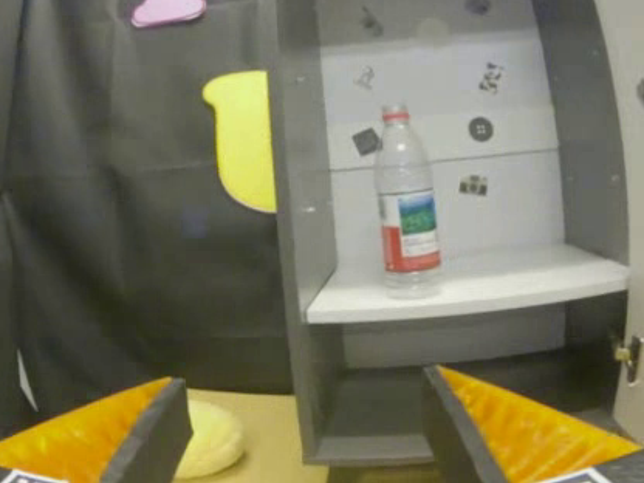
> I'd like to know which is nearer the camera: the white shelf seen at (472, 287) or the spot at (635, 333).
The spot at (635, 333).
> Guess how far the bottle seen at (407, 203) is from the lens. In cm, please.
Approximately 52.8 centimetres.
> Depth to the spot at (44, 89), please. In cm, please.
Approximately 97.3 centimetres.
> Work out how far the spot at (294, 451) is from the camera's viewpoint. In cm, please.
Approximately 78.6 centimetres.
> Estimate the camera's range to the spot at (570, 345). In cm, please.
Approximately 70.9 centimetres.
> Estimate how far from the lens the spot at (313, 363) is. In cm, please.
Approximately 54.8 centimetres.
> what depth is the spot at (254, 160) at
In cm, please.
Approximately 93.5 centimetres.
